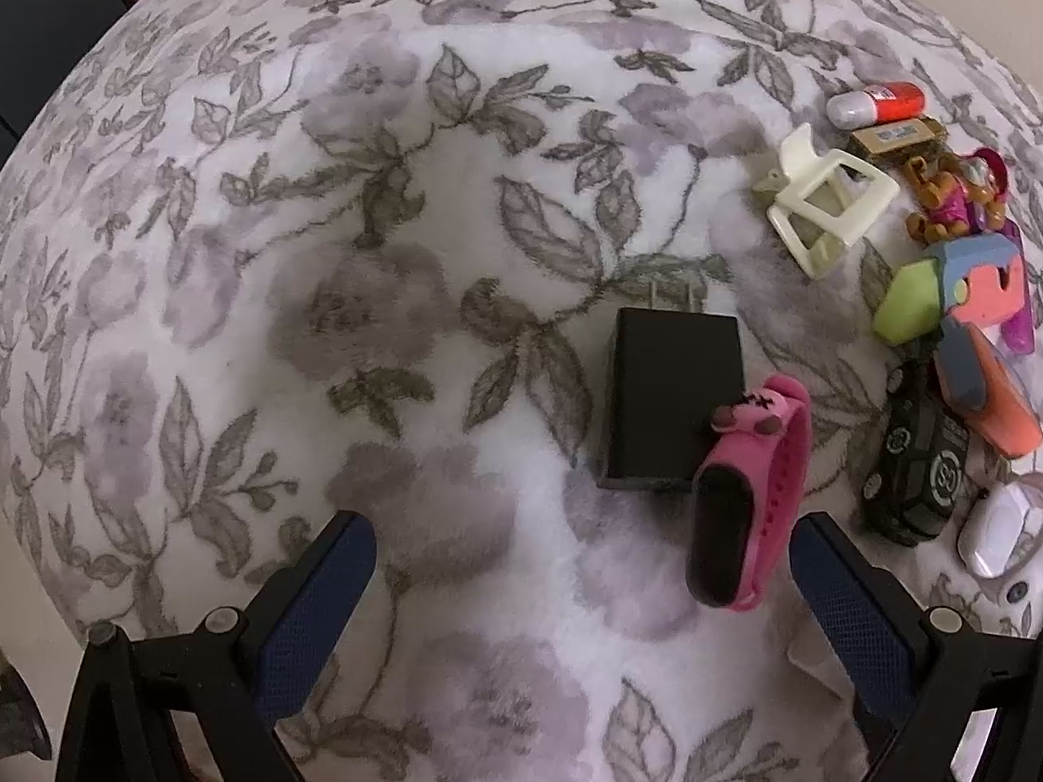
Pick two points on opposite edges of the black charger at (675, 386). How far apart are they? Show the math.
True size: about 5.1 cm
Edge pixels: (665, 489), (684, 311)
Apparent size = sqrt((684 - 665)^2 + (489 - 311)^2) = 179 px
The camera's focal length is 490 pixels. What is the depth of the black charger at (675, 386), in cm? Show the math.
Distance from the camera = focal length * true size / apparent size = 490 * 5.1 / 179 = 14.0 cm
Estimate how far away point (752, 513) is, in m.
0.109
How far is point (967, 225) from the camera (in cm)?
16.8
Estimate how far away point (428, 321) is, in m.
0.163
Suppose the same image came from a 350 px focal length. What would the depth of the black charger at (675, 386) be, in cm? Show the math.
Distance from the camera = focal length * true size / apparent size = 350 * 5.1 / 179 = 10.0 cm
